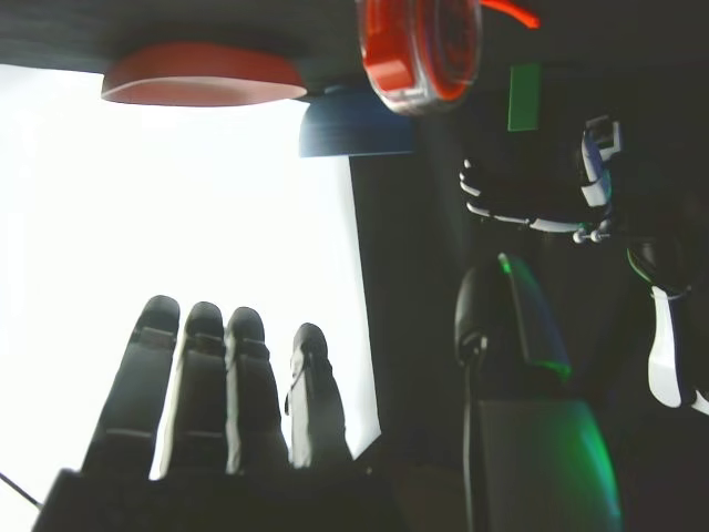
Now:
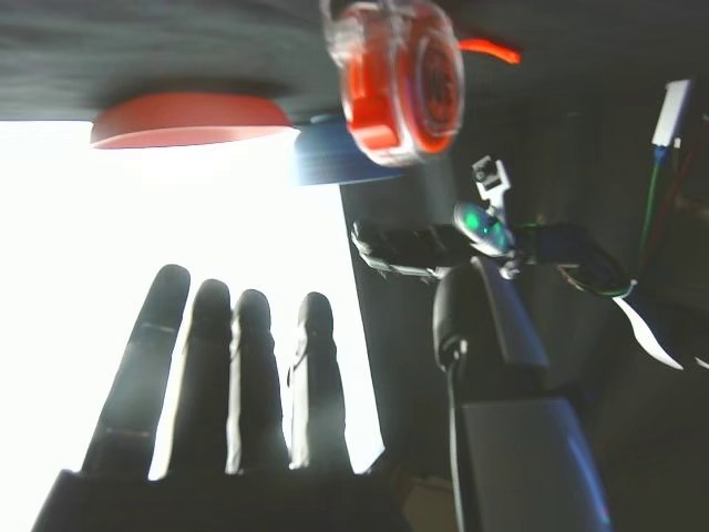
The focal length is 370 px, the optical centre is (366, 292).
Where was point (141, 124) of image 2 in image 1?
[153, 72]
